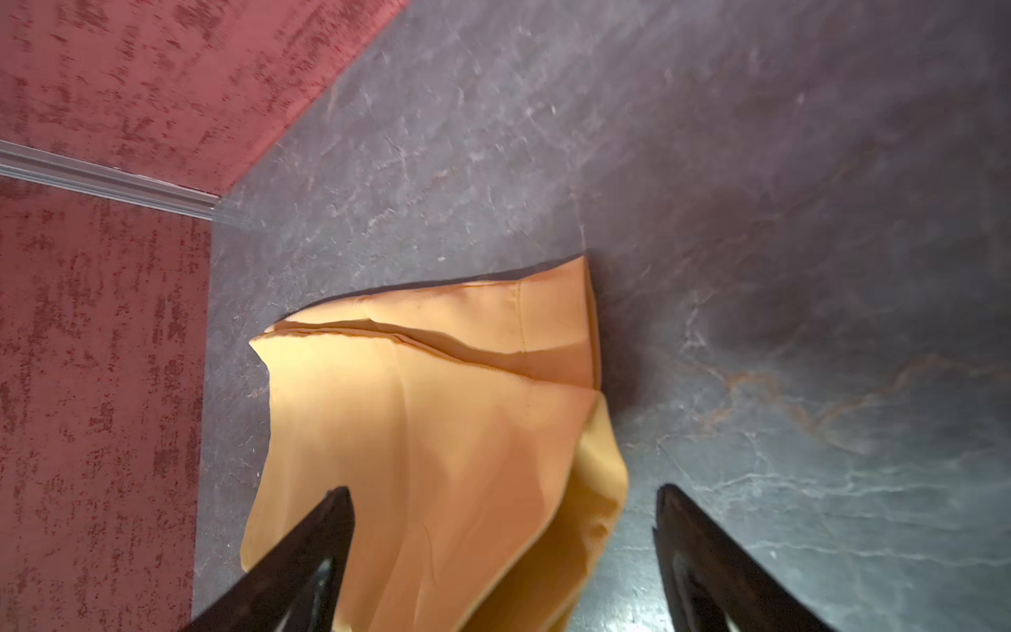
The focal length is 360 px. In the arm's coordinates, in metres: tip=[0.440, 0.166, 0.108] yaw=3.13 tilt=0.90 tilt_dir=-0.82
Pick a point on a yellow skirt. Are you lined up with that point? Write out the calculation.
Yellow skirt: at (437, 400)
Going straight down, the gripper lands at: (625, 445)
Error right in the picture: about -0.113 m
Error up in the picture: about 0.013 m
Picture right, in the arm's axes = (cos(yaw), sin(yaw)) = (cos(3.13), sin(3.13)) = (-1.000, 0.012)
Picture up, in the arm's axes = (-sin(yaw), cos(yaw)) = (-0.012, -1.000)
Move = error right * picture right + error up * picture up = -0.113 * (-1.000, 0.012) + 0.013 * (-0.012, -1.000) = (0.113, -0.014) m
Goal = tip + move = (0.440, 0.166) + (0.113, -0.014) = (0.553, 0.152) m
Distance to move = sqrt(0.113^2 + (-0.014)^2) = 0.114 m
Lined up (within 0.02 m)? 0.114 >= 0.02, so no
